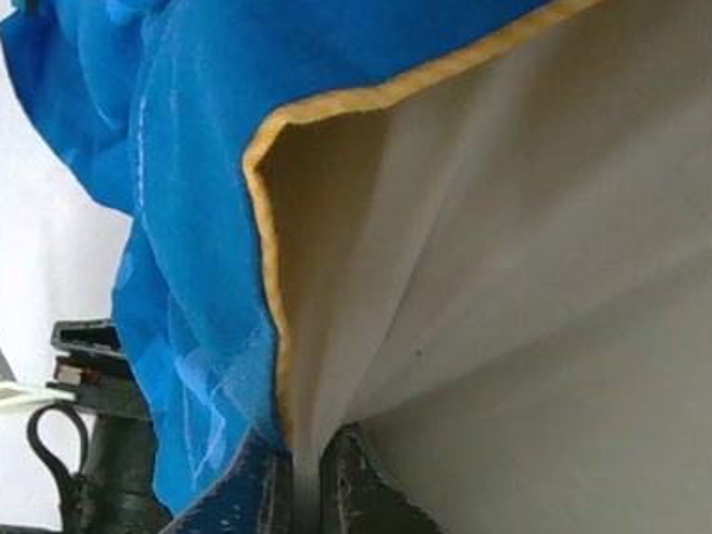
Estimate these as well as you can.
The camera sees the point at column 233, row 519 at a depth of 9cm.
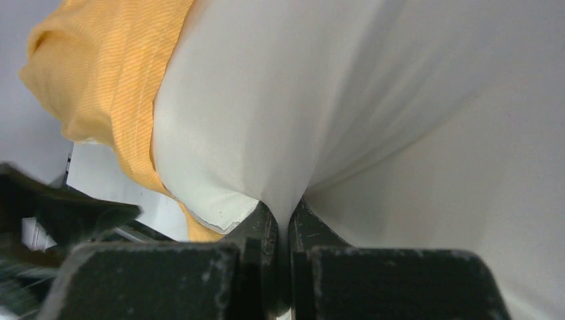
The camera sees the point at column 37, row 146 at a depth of 62cm.
